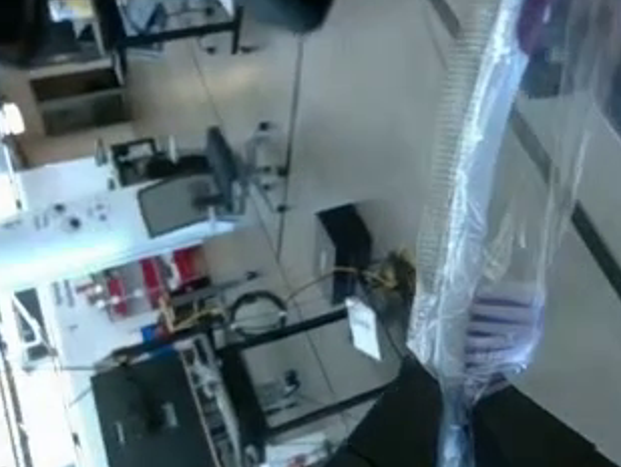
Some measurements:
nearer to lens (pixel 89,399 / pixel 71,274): Pixel 89,399
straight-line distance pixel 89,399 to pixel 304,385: 2.39 metres
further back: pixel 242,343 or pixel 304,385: Pixel 304,385
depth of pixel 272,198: 5.01 metres
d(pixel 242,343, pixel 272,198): 1.91 metres
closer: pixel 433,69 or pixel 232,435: Pixel 433,69
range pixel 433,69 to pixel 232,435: 1.82 metres
